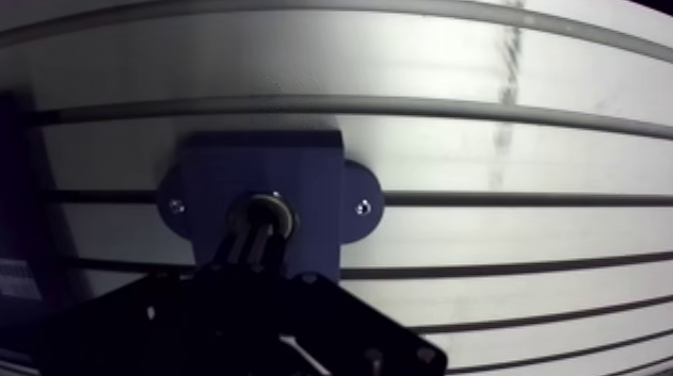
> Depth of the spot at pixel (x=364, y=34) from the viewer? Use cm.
17.7 centimetres.
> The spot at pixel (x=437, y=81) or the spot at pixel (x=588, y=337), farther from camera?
The spot at pixel (x=588, y=337).
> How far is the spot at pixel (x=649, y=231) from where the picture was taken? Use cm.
23.4 centimetres.
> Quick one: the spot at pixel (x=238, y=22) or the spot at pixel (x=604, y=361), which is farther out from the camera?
The spot at pixel (x=604, y=361).
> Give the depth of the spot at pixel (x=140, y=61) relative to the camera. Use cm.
17.7 centimetres.
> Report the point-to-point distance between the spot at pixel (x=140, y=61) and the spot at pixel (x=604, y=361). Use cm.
43.3 centimetres.
